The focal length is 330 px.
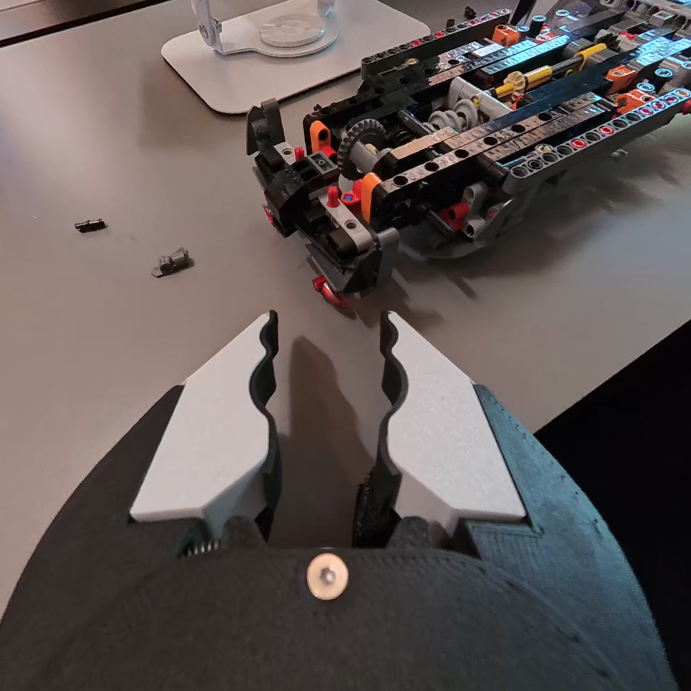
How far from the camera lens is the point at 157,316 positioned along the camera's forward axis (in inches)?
6.89

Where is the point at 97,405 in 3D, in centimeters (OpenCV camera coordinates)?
(-11.9, 2.9, 15.2)

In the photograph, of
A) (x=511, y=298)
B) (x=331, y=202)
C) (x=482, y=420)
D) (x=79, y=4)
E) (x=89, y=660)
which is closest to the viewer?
(x=89, y=660)

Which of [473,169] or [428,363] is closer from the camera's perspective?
[428,363]

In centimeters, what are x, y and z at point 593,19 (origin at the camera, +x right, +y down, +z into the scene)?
(14.3, -18.9, 20.0)

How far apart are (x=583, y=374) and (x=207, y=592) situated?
0.17 metres

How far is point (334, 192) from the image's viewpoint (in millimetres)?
146

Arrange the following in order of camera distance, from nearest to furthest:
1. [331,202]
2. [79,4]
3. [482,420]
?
1. [482,420]
2. [331,202]
3. [79,4]

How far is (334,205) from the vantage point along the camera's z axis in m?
0.15

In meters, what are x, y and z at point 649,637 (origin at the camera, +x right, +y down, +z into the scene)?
(0.043, 0.041, 0.048)

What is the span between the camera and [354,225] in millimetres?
146

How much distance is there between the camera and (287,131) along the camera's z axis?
25.3 cm

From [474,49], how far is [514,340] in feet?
0.54

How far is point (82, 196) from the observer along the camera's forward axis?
22.2 centimetres

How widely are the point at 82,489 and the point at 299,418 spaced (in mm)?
92

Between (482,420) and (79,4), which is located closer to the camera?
(482,420)

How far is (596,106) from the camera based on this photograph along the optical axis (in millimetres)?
162

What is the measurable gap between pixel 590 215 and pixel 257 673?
0.26 m

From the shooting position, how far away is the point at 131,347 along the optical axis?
0.546ft

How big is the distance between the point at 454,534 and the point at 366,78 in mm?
224

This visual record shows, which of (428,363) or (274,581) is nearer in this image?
(274,581)

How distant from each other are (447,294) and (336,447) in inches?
3.94

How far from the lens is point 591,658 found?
4.3 centimetres
